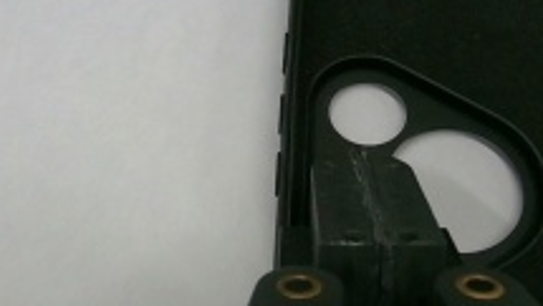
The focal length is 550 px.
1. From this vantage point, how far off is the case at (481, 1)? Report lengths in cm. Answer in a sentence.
The z-distance from the camera to the case at (481, 1) is 13.1cm.
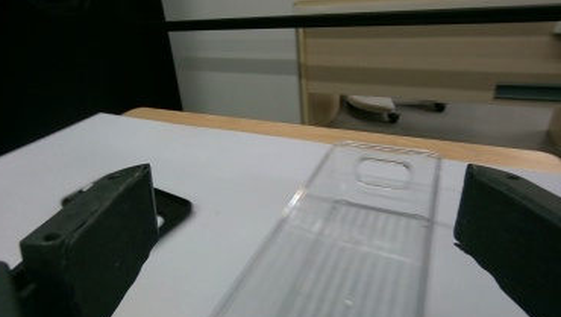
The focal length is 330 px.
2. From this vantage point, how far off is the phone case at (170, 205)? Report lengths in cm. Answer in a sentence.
The z-distance from the camera to the phone case at (170, 205) is 38.0cm.
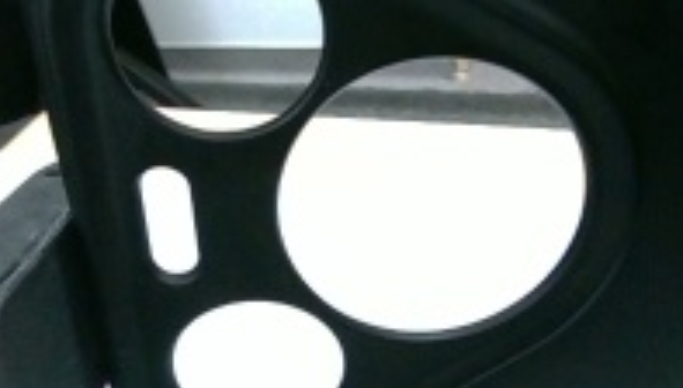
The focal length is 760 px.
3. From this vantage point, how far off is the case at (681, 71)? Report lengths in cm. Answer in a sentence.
The z-distance from the camera to the case at (681, 71) is 7.0cm.
